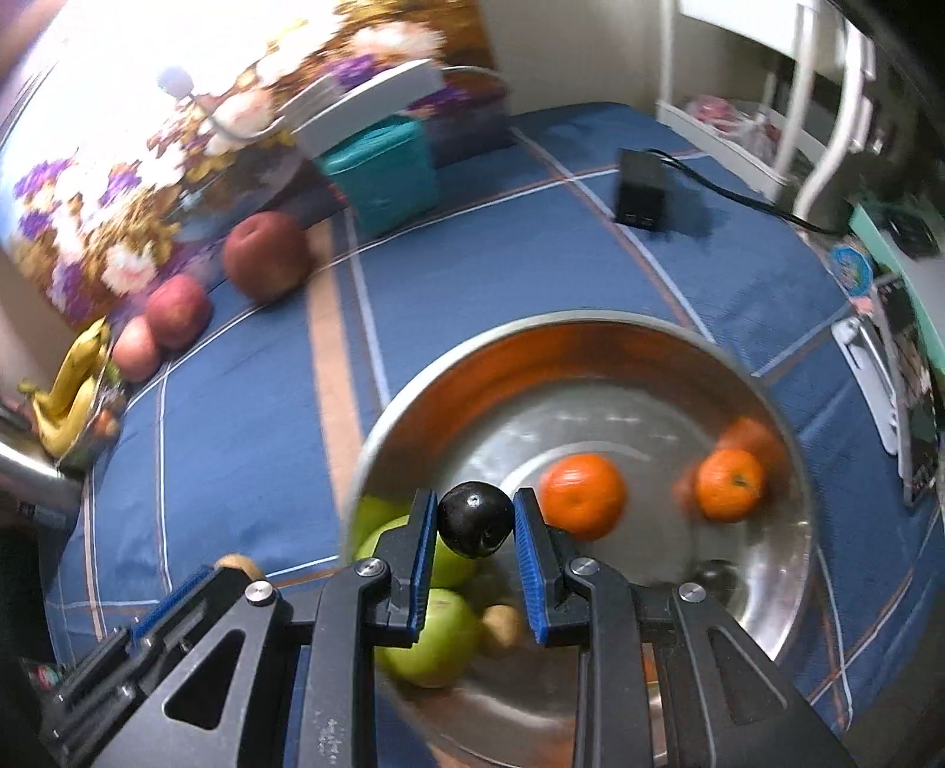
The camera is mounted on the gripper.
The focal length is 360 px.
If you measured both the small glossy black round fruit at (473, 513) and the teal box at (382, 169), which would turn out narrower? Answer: small glossy black round fruit
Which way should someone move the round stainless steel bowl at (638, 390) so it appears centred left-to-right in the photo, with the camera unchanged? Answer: left
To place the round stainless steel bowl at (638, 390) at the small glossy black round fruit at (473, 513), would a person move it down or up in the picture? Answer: down
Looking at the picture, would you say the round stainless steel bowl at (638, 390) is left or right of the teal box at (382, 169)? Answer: right
